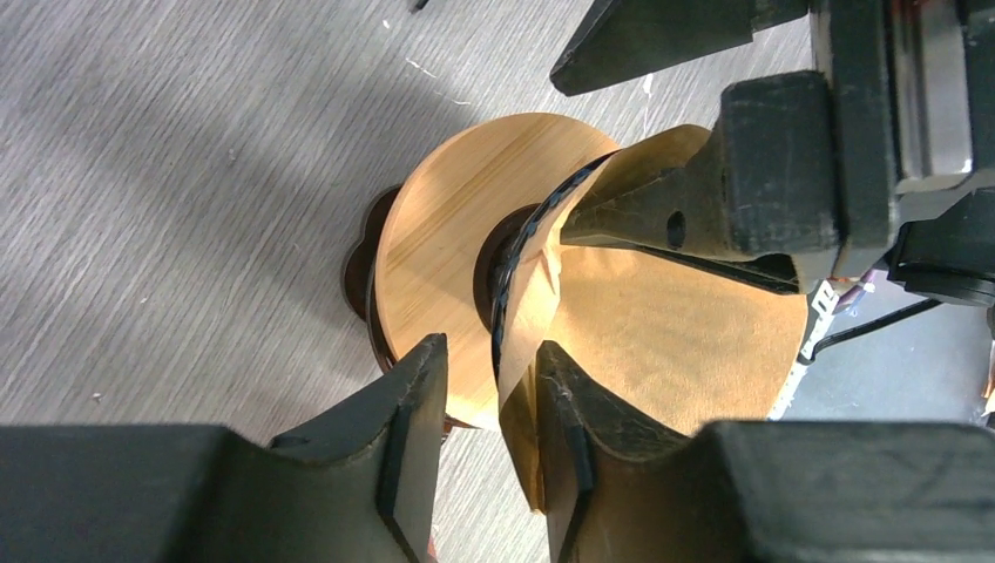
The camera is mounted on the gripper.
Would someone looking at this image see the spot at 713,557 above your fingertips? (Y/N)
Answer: N.
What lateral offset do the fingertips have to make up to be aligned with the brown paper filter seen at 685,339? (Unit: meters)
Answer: Right 0.064 meters.
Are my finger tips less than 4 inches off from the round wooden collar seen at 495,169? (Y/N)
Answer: Y.
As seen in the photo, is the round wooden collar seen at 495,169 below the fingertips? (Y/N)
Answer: N.
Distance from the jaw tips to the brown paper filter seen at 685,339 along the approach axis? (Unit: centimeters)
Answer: Roughly 1.0 centimeters.
